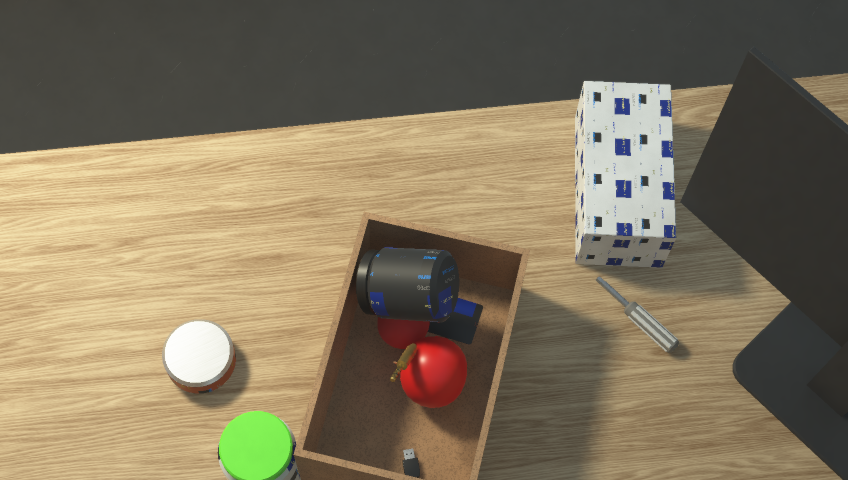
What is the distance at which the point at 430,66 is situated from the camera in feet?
8.508

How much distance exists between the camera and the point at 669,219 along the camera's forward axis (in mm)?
1590

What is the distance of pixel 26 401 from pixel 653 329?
759mm

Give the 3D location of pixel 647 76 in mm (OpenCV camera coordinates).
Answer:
(436, -319, 2591)

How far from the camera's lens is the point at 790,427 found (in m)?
1.580

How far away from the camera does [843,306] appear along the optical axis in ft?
4.802

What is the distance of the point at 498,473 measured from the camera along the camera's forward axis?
1561mm

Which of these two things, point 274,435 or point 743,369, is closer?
point 274,435

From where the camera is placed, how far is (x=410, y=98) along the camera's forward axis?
8.414 ft

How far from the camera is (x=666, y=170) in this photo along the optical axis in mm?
1616

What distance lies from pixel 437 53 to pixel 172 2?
539mm

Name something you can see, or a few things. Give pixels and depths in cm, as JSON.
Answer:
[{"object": "jar", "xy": [408, 284], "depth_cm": 148.7}]

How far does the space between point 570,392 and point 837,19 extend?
4.530 feet

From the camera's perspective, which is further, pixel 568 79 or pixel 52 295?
pixel 568 79

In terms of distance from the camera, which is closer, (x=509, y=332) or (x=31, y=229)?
(x=509, y=332)

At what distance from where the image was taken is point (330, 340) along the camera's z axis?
1497mm

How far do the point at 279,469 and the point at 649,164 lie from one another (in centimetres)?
57.8

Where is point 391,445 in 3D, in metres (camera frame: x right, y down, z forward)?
(-0.038, 0.243, 1.570)
